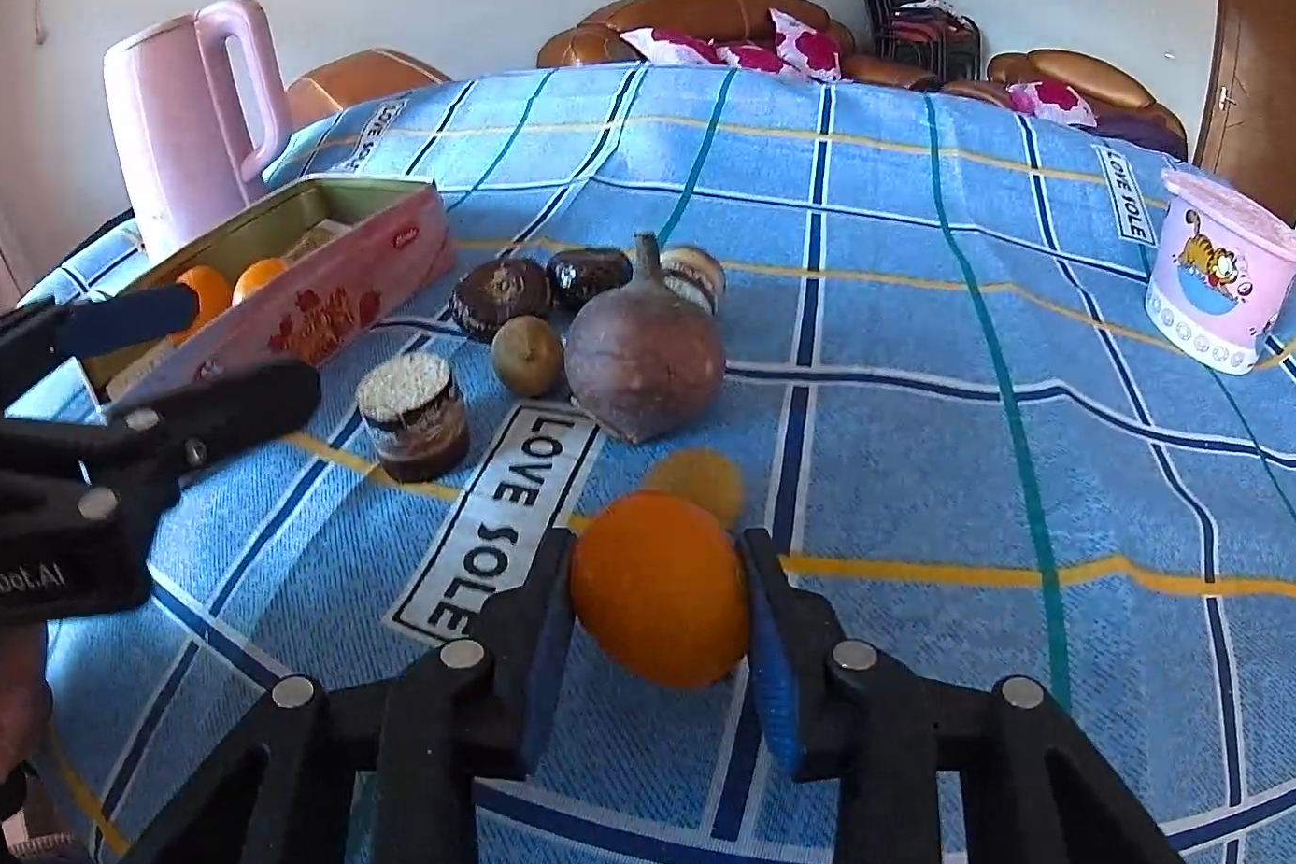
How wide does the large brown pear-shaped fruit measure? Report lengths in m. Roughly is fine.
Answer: About 0.05 meters
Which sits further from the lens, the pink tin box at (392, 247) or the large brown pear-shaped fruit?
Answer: The pink tin box
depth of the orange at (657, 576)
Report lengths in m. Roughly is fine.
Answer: About 0.10 meters
